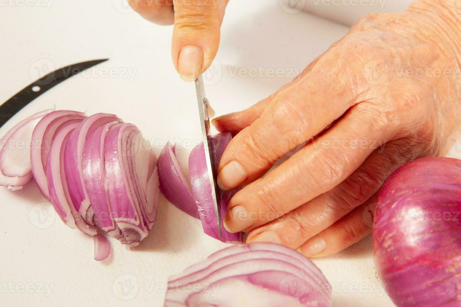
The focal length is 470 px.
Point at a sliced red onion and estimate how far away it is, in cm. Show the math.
Pixel: (130, 182)
Endpoints: (123, 123), (137, 244)
Apparent span = √((137 − 123)² + (244 − 123)²) = 122 px
Actual span ≈ 5.6 cm
Depth = focal length × actual span / apparent span = 470 × 5.6 / 122 = 21.6 cm
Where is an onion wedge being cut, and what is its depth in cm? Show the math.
Pixel: (198, 184)
Endpoints: (170, 143), (223, 241)
Apparent span = √((223 − 170)² + (241 − 143)²) = 111 px
Actual span ≈ 5.4 cm
Depth = focal length × actual span / apparent span = 470 × 5.4 / 111 = 22.9 cm
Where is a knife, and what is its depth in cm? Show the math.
Pixel: (208, 145)
Endpoints: (199, 76), (220, 236)
Apparent span = √((220 − 199)² + (236 − 76)²) = 161 px
Actual span ≈ 7.2 cm
Depth = focal length × actual span / apparent span = 470 × 7.2 / 161 = 21.0 cm
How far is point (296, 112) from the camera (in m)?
0.203
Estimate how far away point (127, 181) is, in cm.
21.1
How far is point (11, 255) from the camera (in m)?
0.229
